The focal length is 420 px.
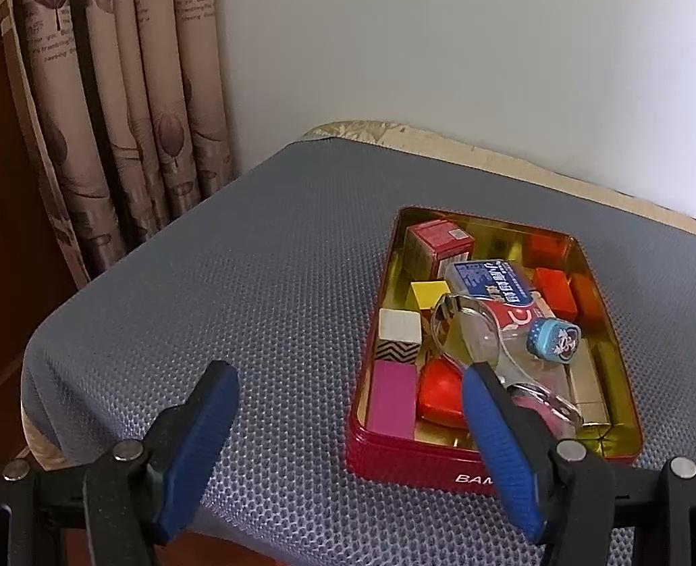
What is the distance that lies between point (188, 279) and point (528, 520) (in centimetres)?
38.9

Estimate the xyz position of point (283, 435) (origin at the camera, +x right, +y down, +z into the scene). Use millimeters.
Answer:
(-45, 107, 275)

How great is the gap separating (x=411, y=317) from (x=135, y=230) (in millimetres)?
683

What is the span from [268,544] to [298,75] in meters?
0.747

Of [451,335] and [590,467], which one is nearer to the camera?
[590,467]

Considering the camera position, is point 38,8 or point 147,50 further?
point 147,50

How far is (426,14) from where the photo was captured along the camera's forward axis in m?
0.554

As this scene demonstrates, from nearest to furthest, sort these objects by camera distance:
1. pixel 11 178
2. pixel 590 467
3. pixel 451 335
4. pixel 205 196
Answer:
1. pixel 590 467
2. pixel 451 335
3. pixel 11 178
4. pixel 205 196

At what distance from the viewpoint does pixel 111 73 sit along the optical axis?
55.9 centimetres

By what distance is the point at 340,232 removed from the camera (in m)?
0.464

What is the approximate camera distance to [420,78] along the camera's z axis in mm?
627

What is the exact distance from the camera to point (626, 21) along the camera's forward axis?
0.419 meters

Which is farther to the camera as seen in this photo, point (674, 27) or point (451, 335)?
point (674, 27)

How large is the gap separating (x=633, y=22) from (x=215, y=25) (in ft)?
2.506

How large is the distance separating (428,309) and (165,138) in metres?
0.661

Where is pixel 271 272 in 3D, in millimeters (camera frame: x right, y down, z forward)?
(-77, -10, 409)

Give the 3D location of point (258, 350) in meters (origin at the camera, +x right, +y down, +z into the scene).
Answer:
(-0.074, 0.056, 0.334)

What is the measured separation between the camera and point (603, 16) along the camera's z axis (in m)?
0.433

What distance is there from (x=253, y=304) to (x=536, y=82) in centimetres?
53.6

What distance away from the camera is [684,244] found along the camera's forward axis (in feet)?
1.528

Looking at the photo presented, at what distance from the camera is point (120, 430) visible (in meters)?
0.278

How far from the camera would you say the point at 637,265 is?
42.6cm

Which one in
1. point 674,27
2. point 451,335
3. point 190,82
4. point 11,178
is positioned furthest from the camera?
point 190,82
